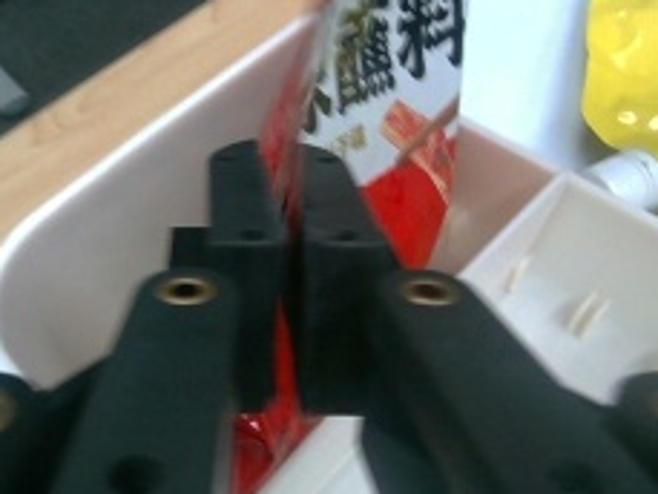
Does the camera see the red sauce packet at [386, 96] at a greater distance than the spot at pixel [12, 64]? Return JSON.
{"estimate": false}
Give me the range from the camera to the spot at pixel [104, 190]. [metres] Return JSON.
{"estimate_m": 0.139}
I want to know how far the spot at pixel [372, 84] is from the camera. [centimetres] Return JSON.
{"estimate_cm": 16.1}
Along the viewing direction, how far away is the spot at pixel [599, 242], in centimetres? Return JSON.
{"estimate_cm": 18.9}
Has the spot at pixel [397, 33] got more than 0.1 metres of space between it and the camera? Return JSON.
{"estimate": true}
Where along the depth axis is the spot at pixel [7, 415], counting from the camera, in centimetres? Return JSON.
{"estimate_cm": 5.7}
